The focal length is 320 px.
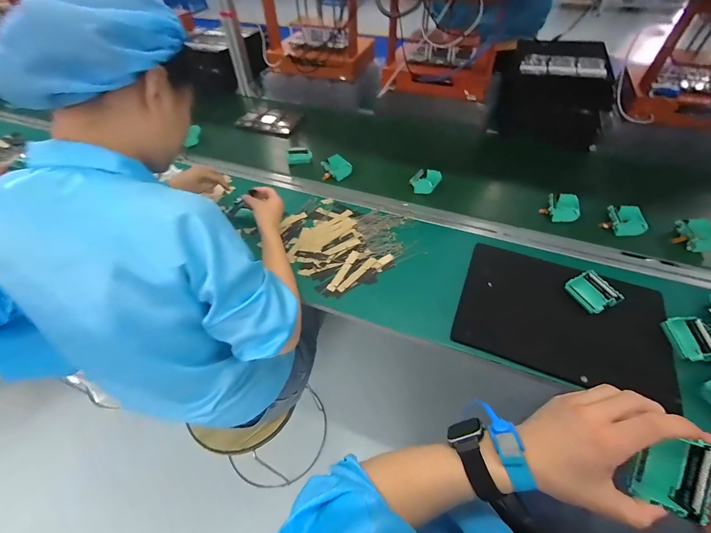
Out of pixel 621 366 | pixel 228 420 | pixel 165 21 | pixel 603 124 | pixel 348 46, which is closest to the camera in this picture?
pixel 165 21

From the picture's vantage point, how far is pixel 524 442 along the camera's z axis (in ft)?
1.008

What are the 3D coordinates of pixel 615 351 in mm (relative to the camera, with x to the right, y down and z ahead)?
(435, 142, 528)

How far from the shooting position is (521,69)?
91.6 centimetres

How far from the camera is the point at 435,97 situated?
3.312ft

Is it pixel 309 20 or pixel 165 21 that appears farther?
pixel 309 20

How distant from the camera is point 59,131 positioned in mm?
406

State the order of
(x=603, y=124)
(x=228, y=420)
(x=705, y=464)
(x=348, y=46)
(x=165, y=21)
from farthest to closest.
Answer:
(x=348, y=46) > (x=603, y=124) > (x=228, y=420) > (x=165, y=21) > (x=705, y=464)

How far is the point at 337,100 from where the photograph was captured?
113.7 cm

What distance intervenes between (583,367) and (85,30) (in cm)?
80.9

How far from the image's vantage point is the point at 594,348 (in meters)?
0.534

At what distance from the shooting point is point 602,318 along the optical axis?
55.7 cm

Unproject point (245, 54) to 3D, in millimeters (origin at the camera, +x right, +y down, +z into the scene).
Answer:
(-397, -767, 1144)

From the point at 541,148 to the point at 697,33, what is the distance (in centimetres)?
41.6

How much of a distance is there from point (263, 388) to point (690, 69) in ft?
4.423

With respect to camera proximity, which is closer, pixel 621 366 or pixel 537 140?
pixel 621 366

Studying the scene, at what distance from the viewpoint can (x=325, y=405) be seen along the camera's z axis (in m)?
1.233

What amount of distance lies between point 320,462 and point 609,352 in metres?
1.055

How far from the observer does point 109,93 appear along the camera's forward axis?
396mm

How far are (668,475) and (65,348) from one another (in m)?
0.793

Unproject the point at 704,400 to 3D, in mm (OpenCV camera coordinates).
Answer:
(536, 207, 485)

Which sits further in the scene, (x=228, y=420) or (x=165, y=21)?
(x=228, y=420)

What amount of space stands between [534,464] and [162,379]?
525mm
